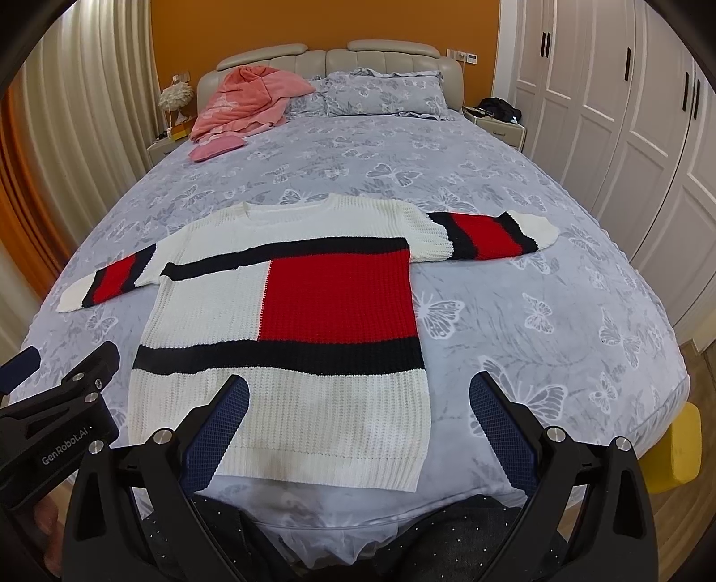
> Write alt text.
A color-block knit sweater lies spread out on a bed in front of black gripper jaws.
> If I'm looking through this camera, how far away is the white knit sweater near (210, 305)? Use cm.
39.1 cm
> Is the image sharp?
Yes, the scene is mostly sharp and evenly lit, with dark rounded corners from the wide-angle lens.
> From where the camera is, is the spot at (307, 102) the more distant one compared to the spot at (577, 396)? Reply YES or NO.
YES
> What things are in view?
A bed with butterfly-print bedding, a sweater, pillows, pink fabric, nightstands, a lamp, curtains, wardrobes, a yellow object and black grippers are in view.
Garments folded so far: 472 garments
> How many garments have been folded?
So far, 472 garments have been folded.
